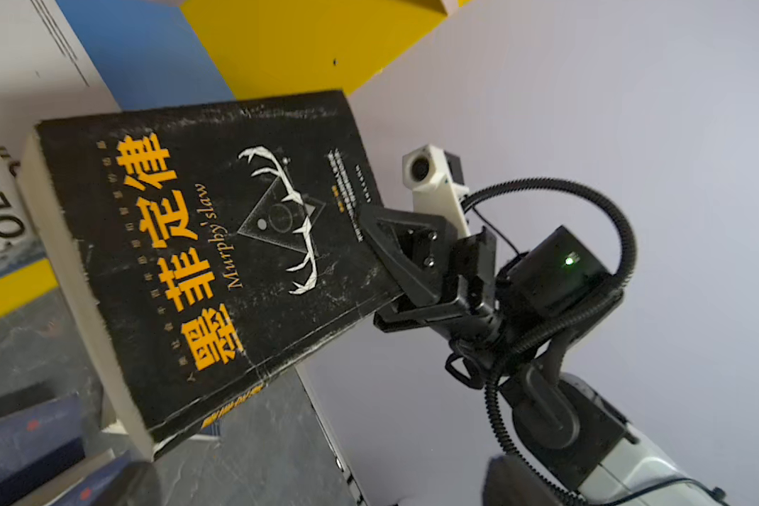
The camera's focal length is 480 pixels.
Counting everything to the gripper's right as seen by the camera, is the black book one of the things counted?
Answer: No.
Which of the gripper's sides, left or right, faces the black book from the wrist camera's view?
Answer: Left.
